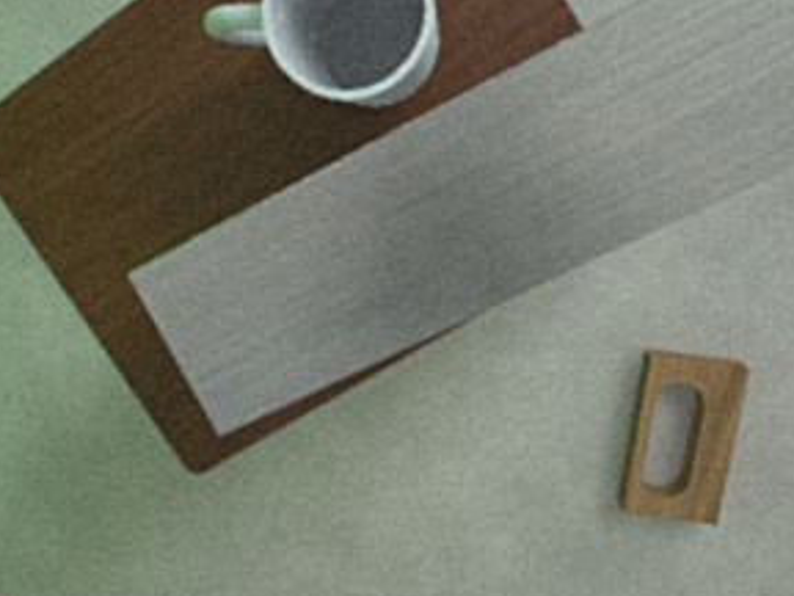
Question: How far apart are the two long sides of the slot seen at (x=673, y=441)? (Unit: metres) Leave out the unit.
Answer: 0.025

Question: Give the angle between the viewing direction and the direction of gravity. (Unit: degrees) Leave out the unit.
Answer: 14

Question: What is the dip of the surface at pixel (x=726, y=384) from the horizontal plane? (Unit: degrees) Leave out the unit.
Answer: 0

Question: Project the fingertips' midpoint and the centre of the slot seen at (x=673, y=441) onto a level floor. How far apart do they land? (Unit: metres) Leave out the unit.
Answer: 0.161

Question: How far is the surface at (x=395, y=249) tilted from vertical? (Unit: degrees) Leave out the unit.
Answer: 90

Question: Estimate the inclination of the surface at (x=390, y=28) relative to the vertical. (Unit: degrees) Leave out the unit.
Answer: 90

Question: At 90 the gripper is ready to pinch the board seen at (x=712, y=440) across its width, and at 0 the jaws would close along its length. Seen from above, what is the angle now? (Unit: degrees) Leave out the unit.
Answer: 83

